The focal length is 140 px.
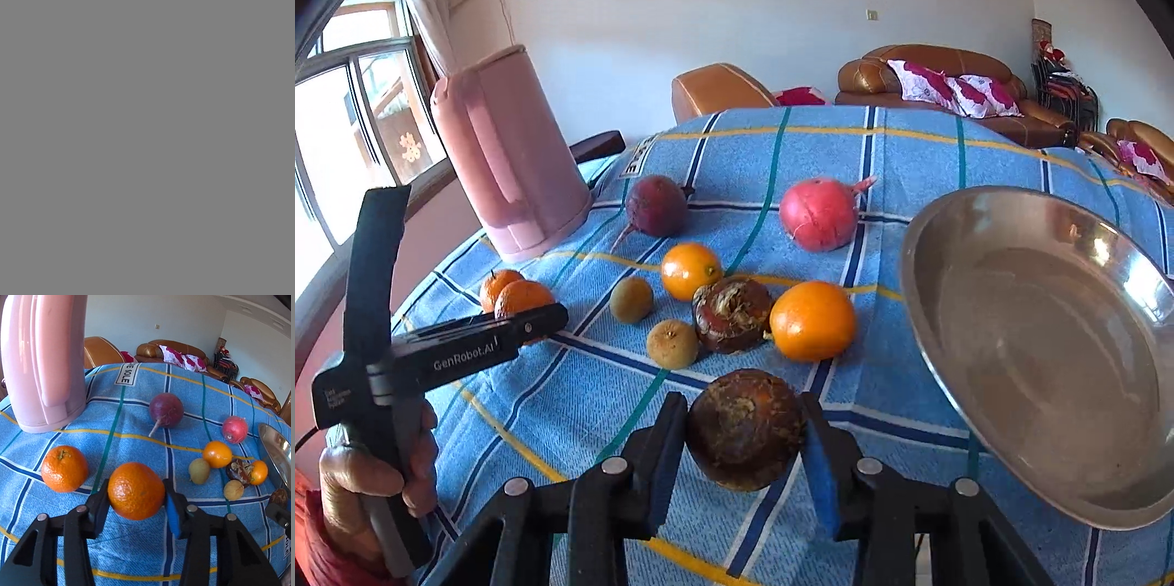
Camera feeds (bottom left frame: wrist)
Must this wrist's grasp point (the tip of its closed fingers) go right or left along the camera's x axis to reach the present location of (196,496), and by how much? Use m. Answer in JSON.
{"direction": "right", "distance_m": 0.065}

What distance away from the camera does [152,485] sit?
3.65 inches

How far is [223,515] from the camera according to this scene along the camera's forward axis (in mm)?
120

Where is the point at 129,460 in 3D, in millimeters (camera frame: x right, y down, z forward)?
(-18, 23, 150)

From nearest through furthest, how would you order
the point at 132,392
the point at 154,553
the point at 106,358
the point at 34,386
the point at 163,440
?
1. the point at 154,553
2. the point at 34,386
3. the point at 163,440
4. the point at 132,392
5. the point at 106,358

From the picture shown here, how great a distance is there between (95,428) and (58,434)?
0.185 ft

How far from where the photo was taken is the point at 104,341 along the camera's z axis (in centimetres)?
92.8

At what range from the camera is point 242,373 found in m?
2.929

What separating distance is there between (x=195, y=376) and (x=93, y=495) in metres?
0.287

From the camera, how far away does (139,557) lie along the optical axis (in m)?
0.082

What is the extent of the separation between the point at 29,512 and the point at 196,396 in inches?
12.22

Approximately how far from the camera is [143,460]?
0.154 metres

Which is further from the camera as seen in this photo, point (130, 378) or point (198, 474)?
point (130, 378)

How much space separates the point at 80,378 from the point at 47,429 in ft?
0.296

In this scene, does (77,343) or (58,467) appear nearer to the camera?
(58,467)

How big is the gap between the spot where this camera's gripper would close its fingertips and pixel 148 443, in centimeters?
6.0

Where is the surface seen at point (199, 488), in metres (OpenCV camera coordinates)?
(0.064, 0.054, 0.144)

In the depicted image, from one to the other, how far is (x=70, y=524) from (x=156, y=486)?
63 mm

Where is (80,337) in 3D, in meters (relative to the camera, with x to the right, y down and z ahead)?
(-0.085, -0.144, 0.133)

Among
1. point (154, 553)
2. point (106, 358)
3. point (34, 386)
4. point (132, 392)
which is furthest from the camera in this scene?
point (106, 358)

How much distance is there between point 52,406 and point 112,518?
0.389ft

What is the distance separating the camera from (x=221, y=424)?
0.822ft

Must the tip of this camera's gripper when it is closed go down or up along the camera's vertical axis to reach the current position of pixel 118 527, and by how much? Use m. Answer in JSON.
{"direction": "down", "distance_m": 0.033}

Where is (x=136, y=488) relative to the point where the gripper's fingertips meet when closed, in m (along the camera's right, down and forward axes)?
(0.003, -0.010, -0.042)

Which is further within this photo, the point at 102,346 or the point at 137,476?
the point at 102,346

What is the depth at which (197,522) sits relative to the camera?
0.211 feet

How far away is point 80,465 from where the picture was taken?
11.0 centimetres
